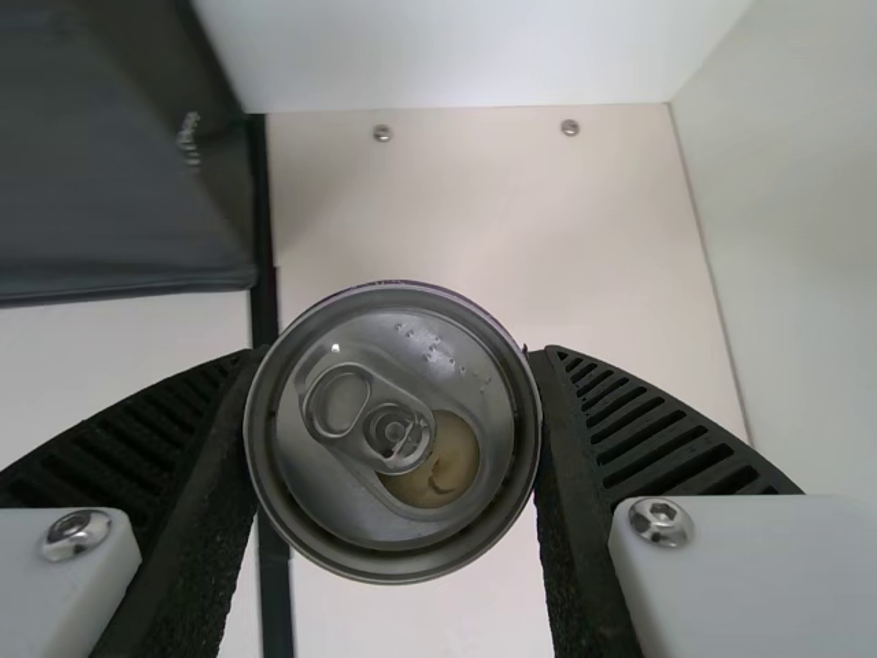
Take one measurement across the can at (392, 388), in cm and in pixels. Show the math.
True size ≈ 5.4 cm
Endpoints: (392, 281), (392, 583)
Apparent size = 583 − 281 = 302 px
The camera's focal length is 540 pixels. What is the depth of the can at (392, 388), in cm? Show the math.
Depth = focal length × true size ÷ apparent size = 540 × 5.4 ÷ 302 = 9.7 cm
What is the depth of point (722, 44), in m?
0.357
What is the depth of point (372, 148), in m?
0.378
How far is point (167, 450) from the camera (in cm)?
8.5
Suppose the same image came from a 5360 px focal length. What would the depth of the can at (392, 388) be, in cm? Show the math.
Depth = focal length × true size ÷ apparent size = 5360 × 5.4 ÷ 302 = 95.8 cm
